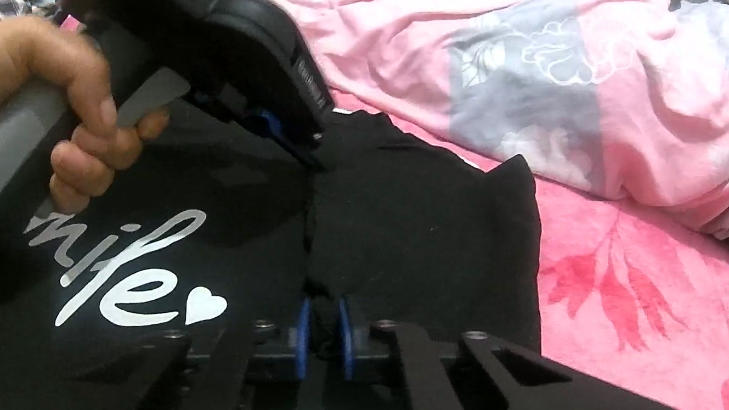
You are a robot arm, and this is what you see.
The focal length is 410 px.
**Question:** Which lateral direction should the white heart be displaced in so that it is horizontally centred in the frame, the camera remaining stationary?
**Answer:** right

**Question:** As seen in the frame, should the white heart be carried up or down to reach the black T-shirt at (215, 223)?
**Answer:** up

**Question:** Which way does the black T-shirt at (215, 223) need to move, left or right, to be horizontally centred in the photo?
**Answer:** right

